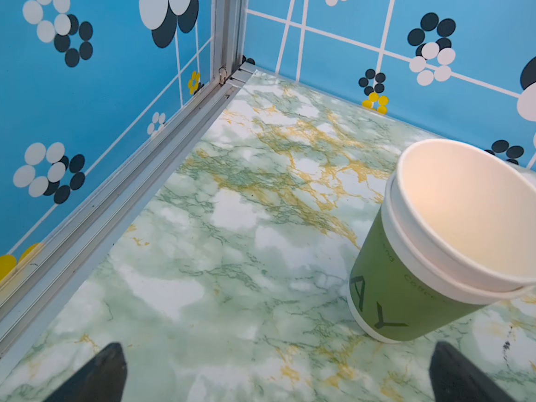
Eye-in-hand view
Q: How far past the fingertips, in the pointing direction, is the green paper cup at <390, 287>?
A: 7.9 centimetres
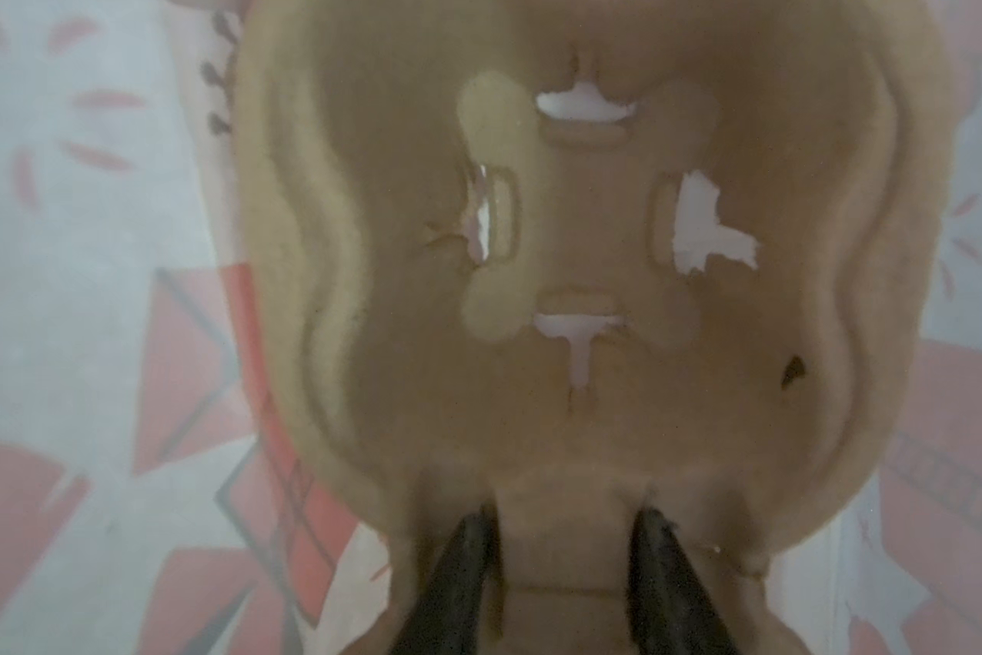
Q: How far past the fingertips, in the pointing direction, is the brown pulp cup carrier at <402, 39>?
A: 3.0 centimetres
